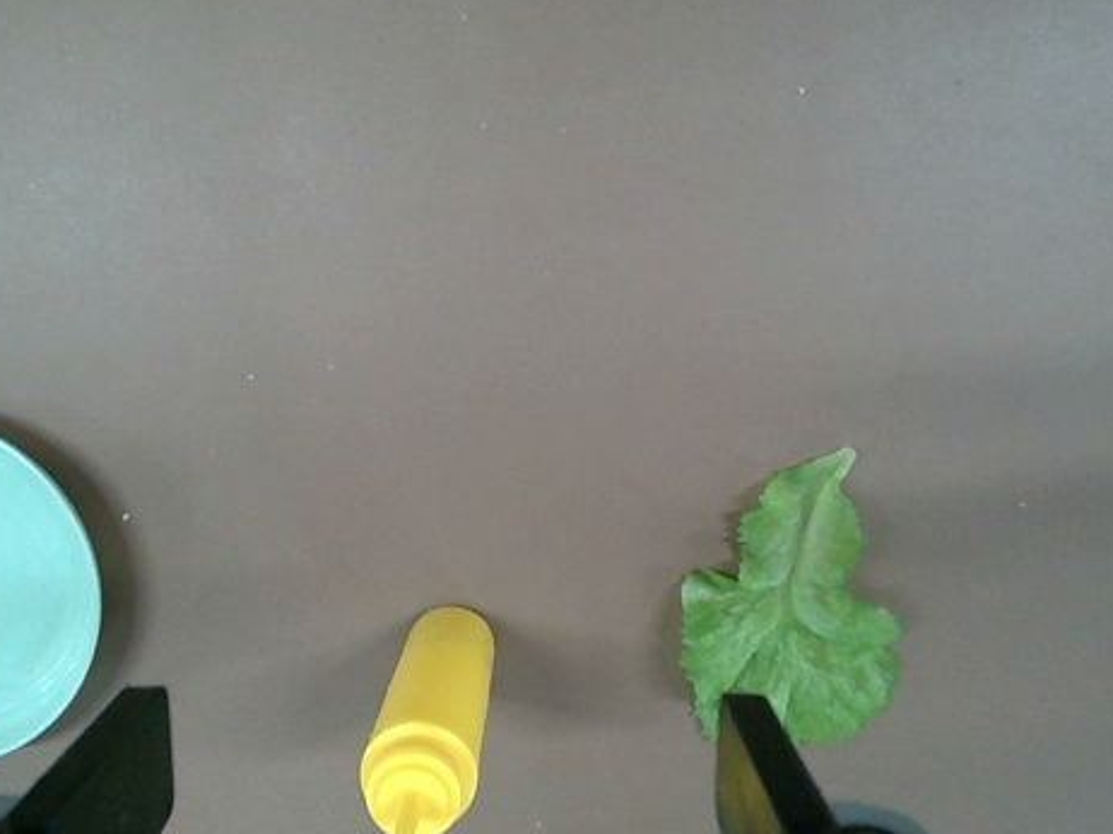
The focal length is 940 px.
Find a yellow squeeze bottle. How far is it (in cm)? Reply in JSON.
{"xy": [420, 767], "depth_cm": 36.1}
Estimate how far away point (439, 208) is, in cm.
47.6
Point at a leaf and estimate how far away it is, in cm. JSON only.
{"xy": [779, 630], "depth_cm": 48.6}
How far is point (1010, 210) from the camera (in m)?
0.46
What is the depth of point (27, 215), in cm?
48.5
